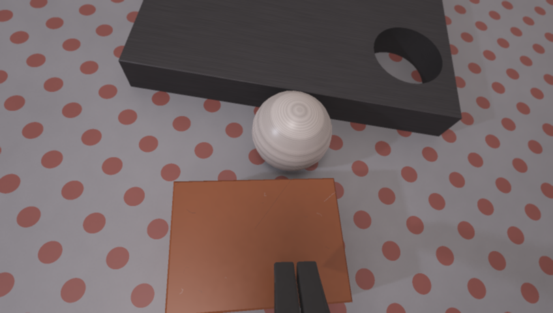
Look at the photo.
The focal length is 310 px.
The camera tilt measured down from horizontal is 65°.
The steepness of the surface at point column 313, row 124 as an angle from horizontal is 25°.
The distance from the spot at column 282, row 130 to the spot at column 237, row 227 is 0.05 m.
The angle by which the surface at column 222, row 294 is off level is 0°.
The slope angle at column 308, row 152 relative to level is 61°.
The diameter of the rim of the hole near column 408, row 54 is 0.05 m.
